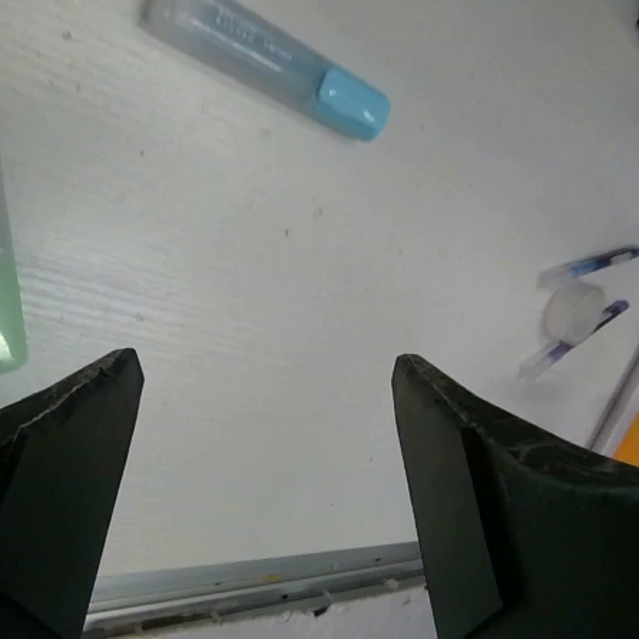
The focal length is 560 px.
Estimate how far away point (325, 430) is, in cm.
33.2
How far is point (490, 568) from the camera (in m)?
0.078
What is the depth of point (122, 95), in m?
0.208
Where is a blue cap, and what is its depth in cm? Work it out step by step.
Pixel: (350, 105)
Edges: (338, 129), (363, 83)
Apparent size = sqrt((363 - 338)^2 + (129 - 83)^2) = 52 px
True size ≈ 2.2 cm
Depth = focal length * true size / apparent size = 560 * 2.2 / 52 = 23.7 cm
